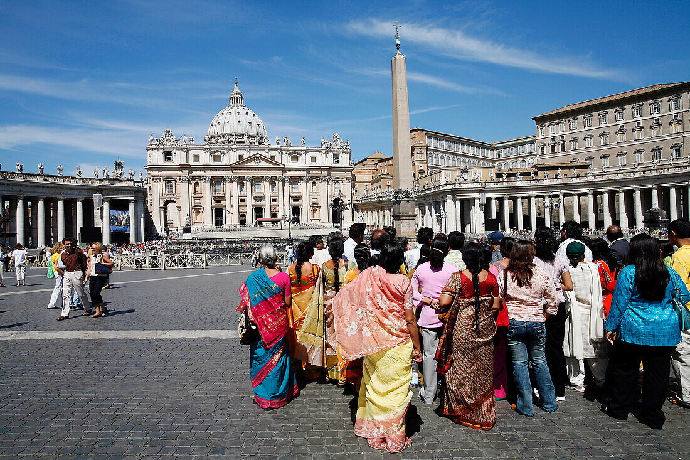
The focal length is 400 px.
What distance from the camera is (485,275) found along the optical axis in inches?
164

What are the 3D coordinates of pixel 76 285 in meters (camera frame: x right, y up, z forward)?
(-6.48, -1.33, 9.67)

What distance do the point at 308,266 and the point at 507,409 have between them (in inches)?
115

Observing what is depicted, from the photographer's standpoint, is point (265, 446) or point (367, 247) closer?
point (265, 446)

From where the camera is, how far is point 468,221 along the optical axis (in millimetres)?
52875

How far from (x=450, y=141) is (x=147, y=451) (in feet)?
238

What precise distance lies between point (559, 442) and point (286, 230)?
58.3m

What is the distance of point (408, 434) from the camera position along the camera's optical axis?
4020 millimetres

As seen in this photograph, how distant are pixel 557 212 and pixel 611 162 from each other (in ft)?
32.3

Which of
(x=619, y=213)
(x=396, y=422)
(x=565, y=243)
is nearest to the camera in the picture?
(x=396, y=422)

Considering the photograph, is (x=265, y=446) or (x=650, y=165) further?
(x=650, y=165)

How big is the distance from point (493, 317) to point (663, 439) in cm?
184

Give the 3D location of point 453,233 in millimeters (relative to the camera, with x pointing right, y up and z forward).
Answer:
(1601, -56, 5922)

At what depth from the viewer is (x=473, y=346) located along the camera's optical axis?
412 cm

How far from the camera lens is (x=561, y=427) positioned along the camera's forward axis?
13.4 feet

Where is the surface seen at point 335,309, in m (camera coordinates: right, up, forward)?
(-0.10, -0.80, 4.06)

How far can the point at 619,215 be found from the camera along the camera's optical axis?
150 ft

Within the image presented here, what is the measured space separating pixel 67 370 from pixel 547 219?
51796 millimetres

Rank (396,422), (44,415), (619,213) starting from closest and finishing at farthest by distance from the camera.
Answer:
(396,422) → (44,415) → (619,213)

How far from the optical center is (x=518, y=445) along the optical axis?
147 inches

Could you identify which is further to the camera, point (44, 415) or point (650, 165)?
point (650, 165)

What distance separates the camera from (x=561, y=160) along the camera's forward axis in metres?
57.8

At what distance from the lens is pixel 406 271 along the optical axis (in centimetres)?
621
